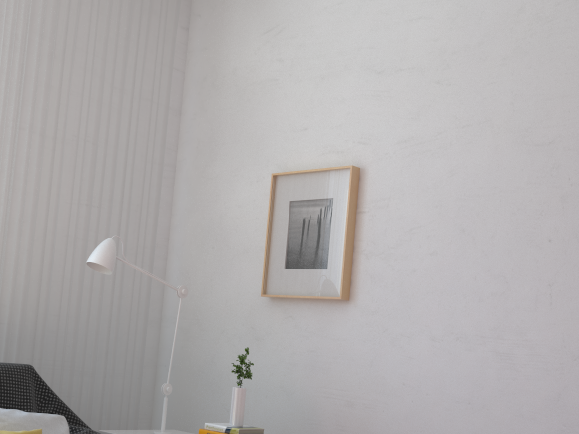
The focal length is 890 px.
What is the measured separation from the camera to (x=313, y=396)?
3460 mm

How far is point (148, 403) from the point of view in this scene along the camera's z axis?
4.07 m

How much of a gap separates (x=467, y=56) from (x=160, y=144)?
1.49 meters

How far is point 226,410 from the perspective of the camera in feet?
12.4

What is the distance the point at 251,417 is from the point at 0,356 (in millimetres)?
1054

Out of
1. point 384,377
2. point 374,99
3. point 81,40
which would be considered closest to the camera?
point 384,377

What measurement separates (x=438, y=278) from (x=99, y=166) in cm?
157

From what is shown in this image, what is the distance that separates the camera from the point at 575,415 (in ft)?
9.07

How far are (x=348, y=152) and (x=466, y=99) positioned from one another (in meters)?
0.53

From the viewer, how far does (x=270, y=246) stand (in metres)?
3.69

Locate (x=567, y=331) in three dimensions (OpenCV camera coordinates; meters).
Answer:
(0.88, 0.37, 2.83)

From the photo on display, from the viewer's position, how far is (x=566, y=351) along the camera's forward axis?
2.82m

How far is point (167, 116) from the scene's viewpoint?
412 cm

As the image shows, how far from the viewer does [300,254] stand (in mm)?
3572

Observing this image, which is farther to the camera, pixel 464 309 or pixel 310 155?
pixel 310 155

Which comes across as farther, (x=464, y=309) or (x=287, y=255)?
(x=287, y=255)

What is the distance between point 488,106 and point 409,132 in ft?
1.07

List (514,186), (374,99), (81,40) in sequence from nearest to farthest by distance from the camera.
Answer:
(514,186)
(374,99)
(81,40)

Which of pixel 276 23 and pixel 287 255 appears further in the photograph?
pixel 276 23

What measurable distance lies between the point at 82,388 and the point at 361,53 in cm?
182

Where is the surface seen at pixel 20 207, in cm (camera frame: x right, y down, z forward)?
(-108, -4, 352)

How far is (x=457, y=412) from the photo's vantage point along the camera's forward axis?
9.95 ft

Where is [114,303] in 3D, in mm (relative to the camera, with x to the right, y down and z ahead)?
(-774, 383, 3864)
